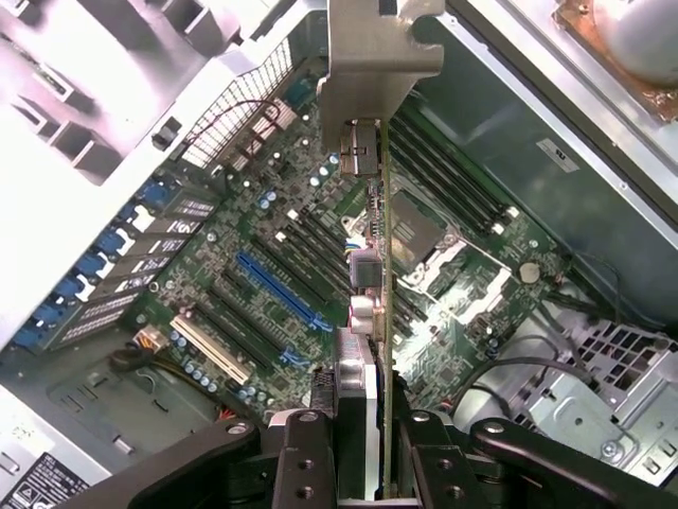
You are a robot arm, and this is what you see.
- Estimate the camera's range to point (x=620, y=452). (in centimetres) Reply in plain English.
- Estimated at 31.9 cm.
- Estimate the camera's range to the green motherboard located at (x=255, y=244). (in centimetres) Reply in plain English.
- Estimated at 37.3 cm.
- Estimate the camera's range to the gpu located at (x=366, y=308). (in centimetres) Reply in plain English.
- Estimated at 14.1 cm.
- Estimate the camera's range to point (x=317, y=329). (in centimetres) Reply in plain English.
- Estimated at 38.7 cm.
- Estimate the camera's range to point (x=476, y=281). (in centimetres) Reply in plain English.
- Estimated at 38.9 cm.
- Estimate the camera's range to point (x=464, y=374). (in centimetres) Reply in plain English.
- Estimated at 39.4 cm.
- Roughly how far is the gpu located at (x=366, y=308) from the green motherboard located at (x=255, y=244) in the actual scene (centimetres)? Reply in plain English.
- About 24.8 cm.
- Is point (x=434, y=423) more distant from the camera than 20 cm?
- no
